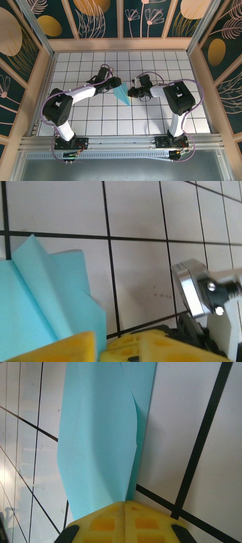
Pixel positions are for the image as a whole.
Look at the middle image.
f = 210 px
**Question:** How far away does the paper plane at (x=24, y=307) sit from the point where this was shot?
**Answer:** 0.162 m.

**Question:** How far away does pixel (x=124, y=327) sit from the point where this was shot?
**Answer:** 0.226 m.

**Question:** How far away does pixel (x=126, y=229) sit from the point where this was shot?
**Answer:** 0.242 m.

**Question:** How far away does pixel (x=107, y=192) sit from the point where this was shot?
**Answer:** 0.229 m.

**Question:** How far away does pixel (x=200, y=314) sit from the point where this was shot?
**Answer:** 0.167 m.

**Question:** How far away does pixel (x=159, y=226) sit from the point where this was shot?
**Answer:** 0.281 m.

